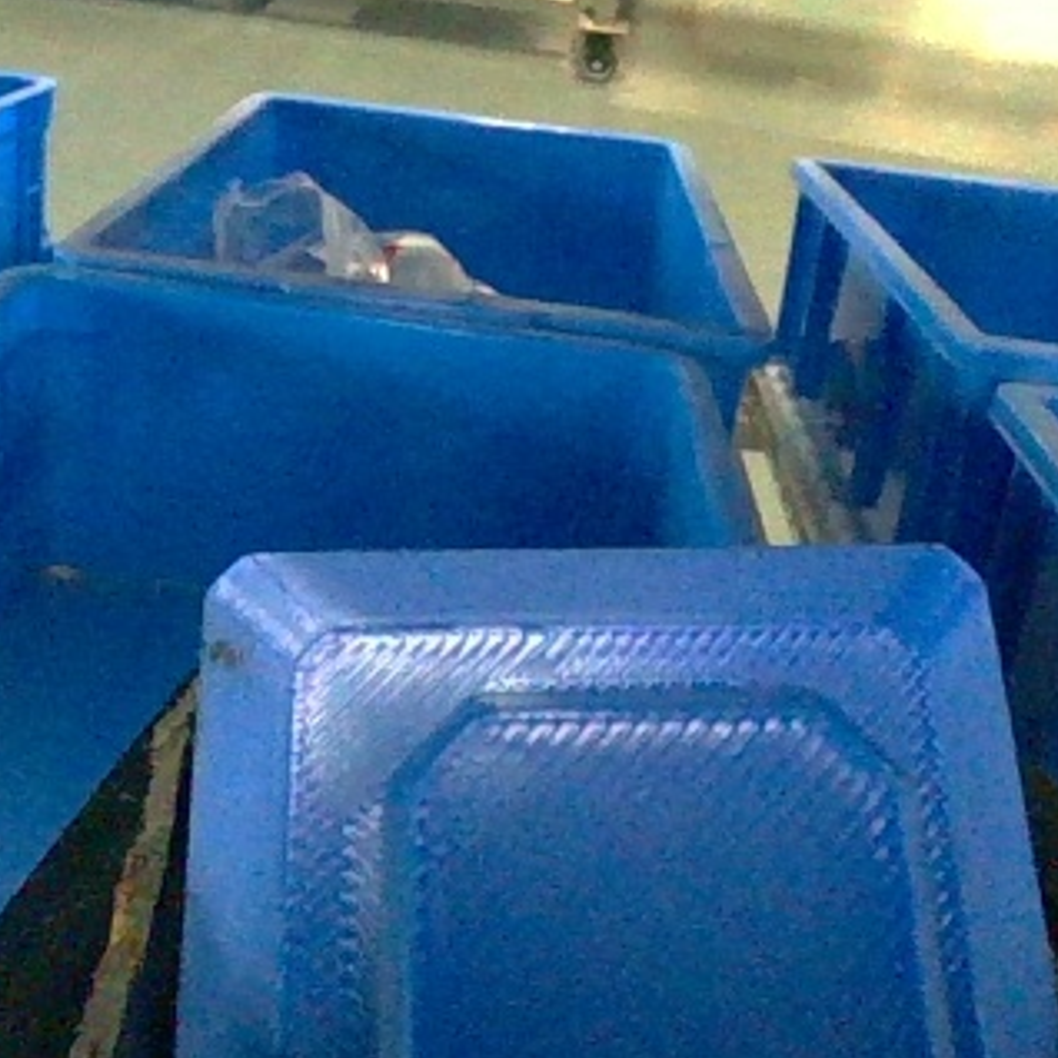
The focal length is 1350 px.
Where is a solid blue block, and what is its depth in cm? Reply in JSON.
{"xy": [610, 863], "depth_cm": 6.6}
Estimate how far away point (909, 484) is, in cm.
71.4
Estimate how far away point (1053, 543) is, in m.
0.546
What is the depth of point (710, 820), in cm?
6.7
